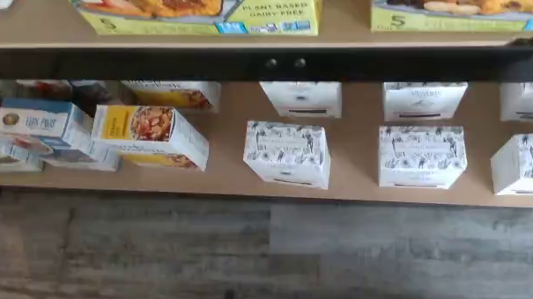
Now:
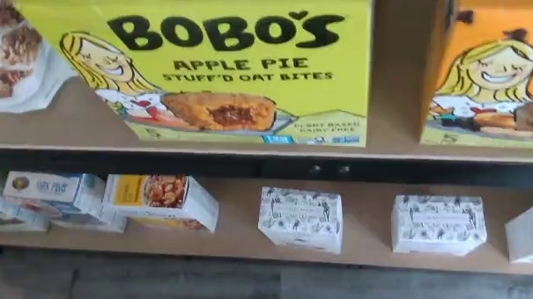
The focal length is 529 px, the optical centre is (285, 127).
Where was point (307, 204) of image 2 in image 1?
[292, 136]
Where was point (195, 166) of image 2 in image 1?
[156, 66]
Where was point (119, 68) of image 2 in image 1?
out of view
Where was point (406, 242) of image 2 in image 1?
[389, 172]
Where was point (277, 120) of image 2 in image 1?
[225, 2]
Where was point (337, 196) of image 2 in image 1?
[321, 128]
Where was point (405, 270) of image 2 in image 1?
[392, 205]
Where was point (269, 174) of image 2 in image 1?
[230, 74]
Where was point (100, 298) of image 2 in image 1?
[96, 236]
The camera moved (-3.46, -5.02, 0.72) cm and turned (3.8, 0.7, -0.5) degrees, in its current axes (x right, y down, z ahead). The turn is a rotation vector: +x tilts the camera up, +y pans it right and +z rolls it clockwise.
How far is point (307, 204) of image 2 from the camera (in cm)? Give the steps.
In image 1: (292, 136)
Lens distortion: small
With the camera's turn undone = (292, 136) rotated by (-3.8, -0.7, 0.5) degrees = (285, 171)
Shift in y = 171 - 204 = -33 px
Pixels from centre = 171 - 127 = 44 px
Depth = (focal length × move down - pixels from centre × move ahead) / shift = (529 × (-5.02) - 44 × 0.72) / (-33) = (-2655.58 - 31.68) / (-33) = -2687.26 / (-33) = 81.4 cm
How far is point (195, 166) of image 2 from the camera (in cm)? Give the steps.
In image 1: (156, 66)
Lens distortion: small
With the camera's turn undone = (156, 66) rotated by (-3.8, -0.7, 0.5) degrees = (150, 100)
Shift in y = 100 - 166 = -66 px
Pixels from centre = 100 - 127 = -27 px
Depth = (focal length × move down - pixels from centre × move ahead) / shift = (529 × (-5.02) - (-27) × 0.72) / (-66) = (-2655.58 - (-19.44)) / (-66) = -2636.14 / (-66) = 39.9 cm
